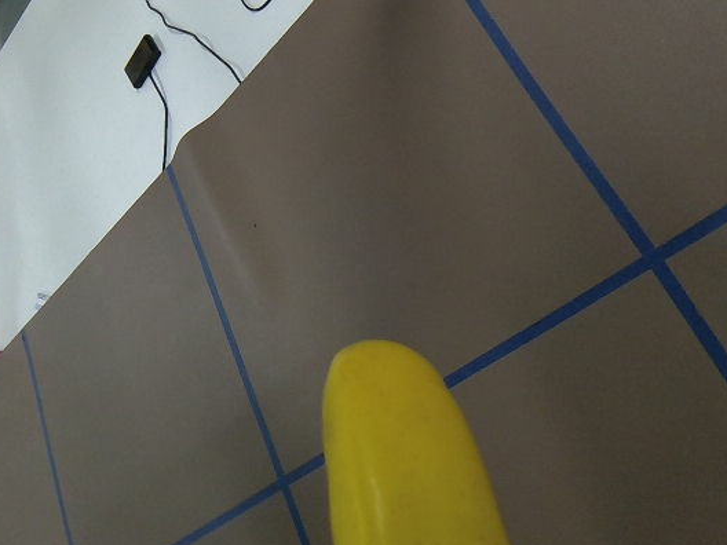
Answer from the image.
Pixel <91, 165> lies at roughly 42.8 inches from the camera.
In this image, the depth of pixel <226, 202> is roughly 27.7 inches.
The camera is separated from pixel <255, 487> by 25.4 inches.
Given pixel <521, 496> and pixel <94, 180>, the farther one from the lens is pixel <94, 180>.
